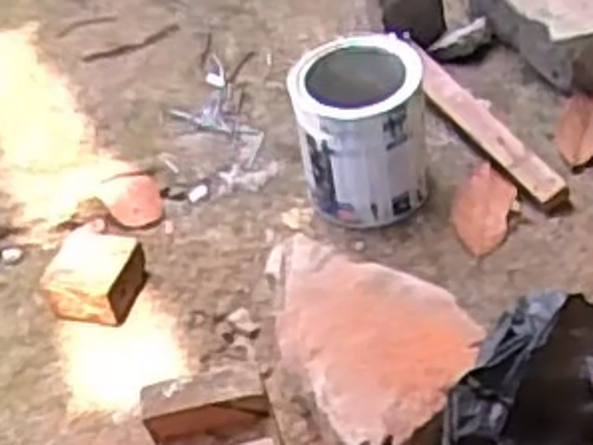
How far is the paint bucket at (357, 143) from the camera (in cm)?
96.5
